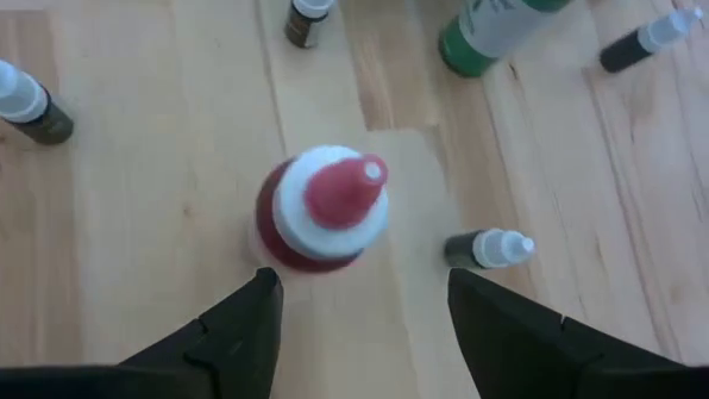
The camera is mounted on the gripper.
If I push the green-capped bottle located at (496, 23) from its left side, will it move toward the centre or away from the centre of the photo?

away from the centre

Judging sizes from this photo as if everything were the same distance away, would you overestimate or underestimate the size of the white cap located at (503, 249) relative to the red-tipped bottle located at (321, 200)?

underestimate

If this photo were rotated 90 degrees clockwise, would the red-tipped bottle located at (321, 200) be above or below the green-capped bottle located at (496, 23)?

above

Scanning the gripper right-to-left across the camera view, does it line up with the white cap located at (503, 249) after or before crossing where it is now?

before

Someone who gets it right says the white cap located at (503, 249) is on which side of the gripper in the camera view, left or right?

right

